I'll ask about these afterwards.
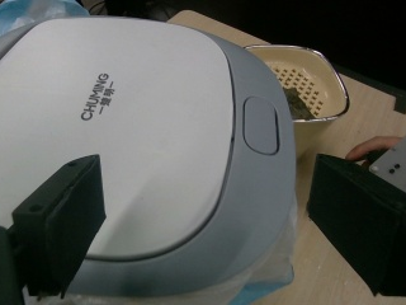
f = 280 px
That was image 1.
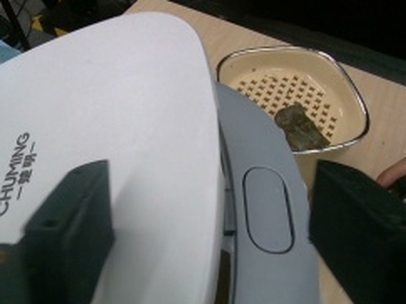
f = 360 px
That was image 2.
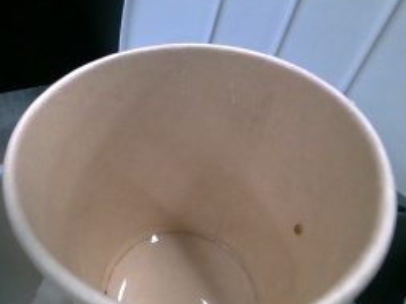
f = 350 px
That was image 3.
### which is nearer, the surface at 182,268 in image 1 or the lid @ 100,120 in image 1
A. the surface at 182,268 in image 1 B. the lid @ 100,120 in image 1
A. the surface at 182,268 in image 1

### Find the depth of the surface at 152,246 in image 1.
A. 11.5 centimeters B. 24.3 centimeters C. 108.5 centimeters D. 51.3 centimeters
A. 11.5 centimeters

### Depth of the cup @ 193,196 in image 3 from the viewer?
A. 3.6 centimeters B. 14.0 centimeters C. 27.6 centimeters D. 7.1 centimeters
B. 14.0 centimeters

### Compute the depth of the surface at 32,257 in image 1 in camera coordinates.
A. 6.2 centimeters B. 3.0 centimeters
A. 6.2 centimeters

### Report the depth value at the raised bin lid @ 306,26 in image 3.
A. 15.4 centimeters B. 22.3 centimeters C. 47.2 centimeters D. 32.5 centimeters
A. 15.4 centimeters

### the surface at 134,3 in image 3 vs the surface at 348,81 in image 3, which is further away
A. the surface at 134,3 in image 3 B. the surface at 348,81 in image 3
A. the surface at 134,3 in image 3

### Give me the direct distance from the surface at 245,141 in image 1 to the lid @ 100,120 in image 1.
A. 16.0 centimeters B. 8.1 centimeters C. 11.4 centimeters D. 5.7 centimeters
B. 8.1 centimeters

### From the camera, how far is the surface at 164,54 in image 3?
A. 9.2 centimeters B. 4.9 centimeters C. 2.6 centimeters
A. 9.2 centimeters

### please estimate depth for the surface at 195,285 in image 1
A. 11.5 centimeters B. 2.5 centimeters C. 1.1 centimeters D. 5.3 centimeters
A. 11.5 centimeters

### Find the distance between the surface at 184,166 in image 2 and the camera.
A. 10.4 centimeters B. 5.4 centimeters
A. 10.4 centimeters

